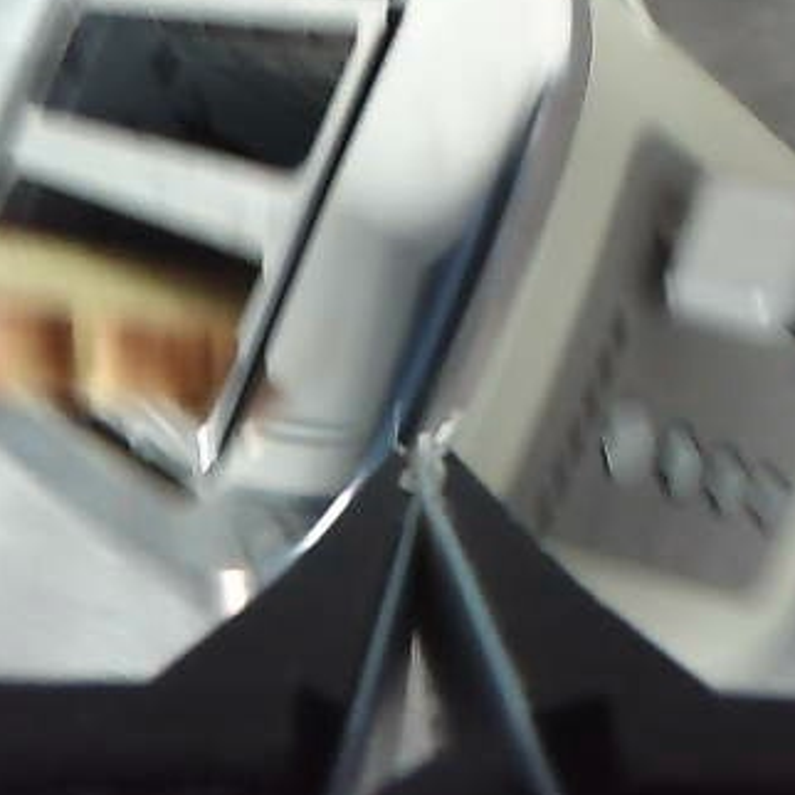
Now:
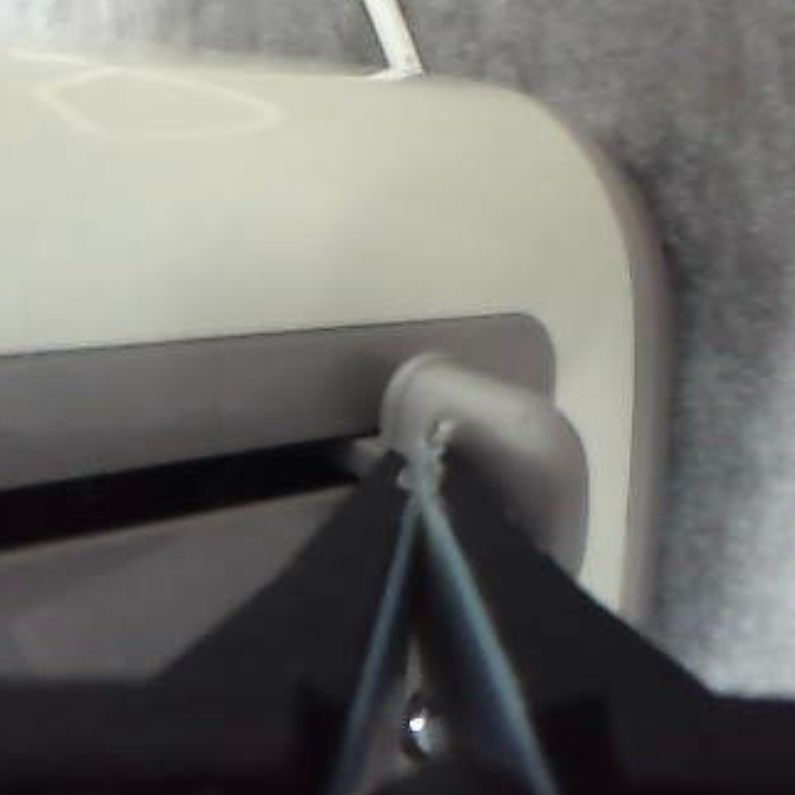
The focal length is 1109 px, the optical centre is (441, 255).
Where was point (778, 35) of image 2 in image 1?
out of view
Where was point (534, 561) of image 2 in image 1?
on the gripper
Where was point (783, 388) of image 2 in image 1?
out of view
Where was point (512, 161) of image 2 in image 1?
out of view
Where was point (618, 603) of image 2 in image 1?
out of view
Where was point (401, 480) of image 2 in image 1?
on the gripper
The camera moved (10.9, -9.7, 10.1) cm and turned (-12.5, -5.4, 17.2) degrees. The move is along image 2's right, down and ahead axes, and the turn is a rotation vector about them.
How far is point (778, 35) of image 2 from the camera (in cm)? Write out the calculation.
In image 1: out of view, so can't triangulate
Depth by eye ≈ 19.2 cm
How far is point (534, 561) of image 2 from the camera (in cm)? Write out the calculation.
In image 1: it moves with the camera, so can't triangulate
Depth by eye ≈ 10.1 cm
